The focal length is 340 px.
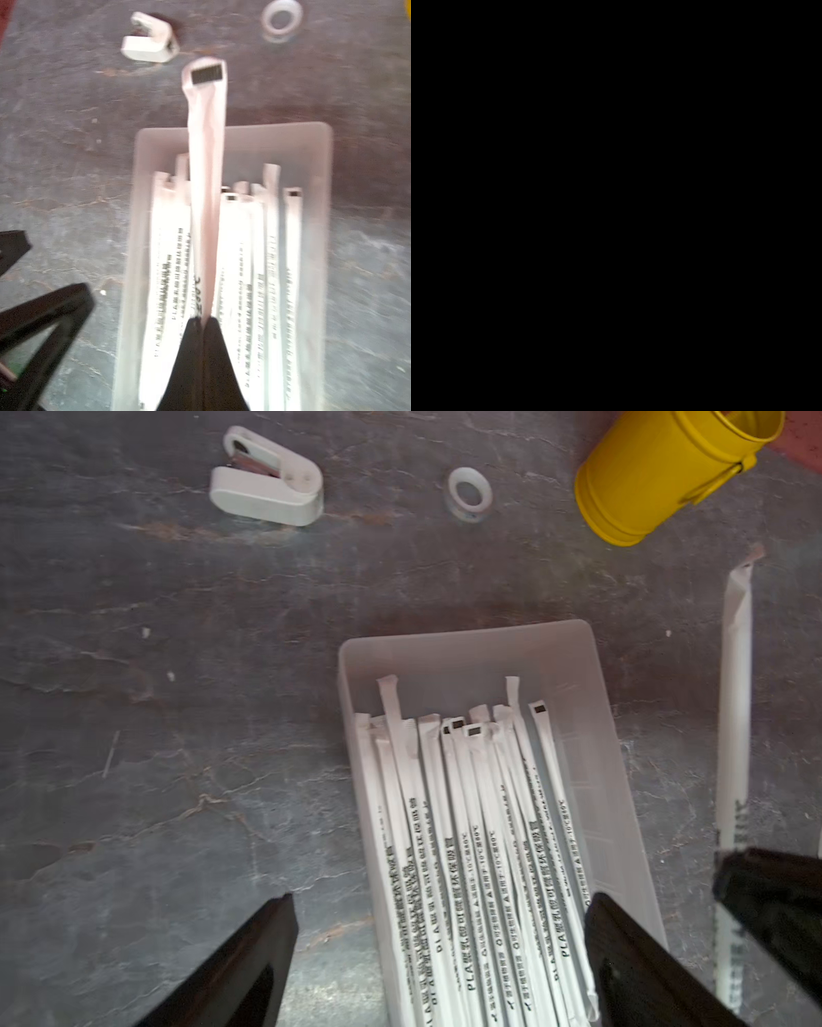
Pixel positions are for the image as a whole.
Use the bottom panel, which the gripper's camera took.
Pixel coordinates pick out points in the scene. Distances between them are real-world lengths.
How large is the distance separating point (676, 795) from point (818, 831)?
19.3 centimetres

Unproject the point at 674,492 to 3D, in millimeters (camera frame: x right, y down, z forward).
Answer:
(216, -173, 265)

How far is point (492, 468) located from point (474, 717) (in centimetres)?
21.8

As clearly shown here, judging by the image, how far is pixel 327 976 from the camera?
8.54 inches

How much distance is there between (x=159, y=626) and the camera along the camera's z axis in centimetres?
22.8

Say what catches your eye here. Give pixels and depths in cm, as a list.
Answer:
- straws [471, 838]: 24.2 cm

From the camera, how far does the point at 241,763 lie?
0.225 m

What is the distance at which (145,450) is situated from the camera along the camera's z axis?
9.58 inches

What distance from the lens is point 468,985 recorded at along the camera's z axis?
22.4 centimetres

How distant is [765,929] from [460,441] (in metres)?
0.363

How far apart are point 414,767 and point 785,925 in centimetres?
18.4

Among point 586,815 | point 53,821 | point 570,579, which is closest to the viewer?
point 53,821

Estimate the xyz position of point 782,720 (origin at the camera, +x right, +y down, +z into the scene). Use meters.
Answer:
(0.404, 0.001, 0.343)

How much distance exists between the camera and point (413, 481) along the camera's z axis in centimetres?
28.6

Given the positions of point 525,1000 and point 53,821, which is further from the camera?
point 525,1000

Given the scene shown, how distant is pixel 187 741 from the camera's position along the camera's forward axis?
0.724 feet

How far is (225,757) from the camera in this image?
224mm

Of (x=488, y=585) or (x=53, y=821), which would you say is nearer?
(x=53, y=821)
